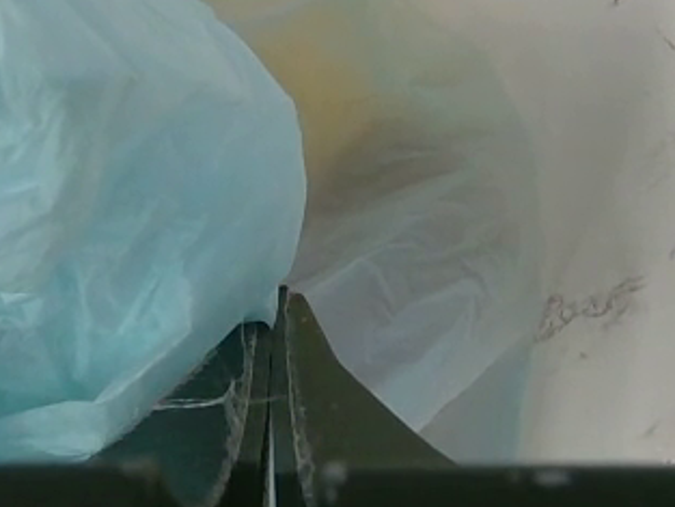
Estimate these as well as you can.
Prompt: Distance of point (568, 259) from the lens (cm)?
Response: Estimated at 27.3 centimetres.

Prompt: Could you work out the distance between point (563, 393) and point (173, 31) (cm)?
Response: About 17.7 centimetres apart.

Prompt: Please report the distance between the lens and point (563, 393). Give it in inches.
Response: Point (563, 393) sits about 10.6 inches away.

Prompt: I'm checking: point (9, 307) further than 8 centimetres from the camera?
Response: yes

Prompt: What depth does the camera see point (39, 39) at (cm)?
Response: It's about 13.3 centimetres away.

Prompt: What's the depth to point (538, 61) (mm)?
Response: It's roughly 283 millimetres from the lens.

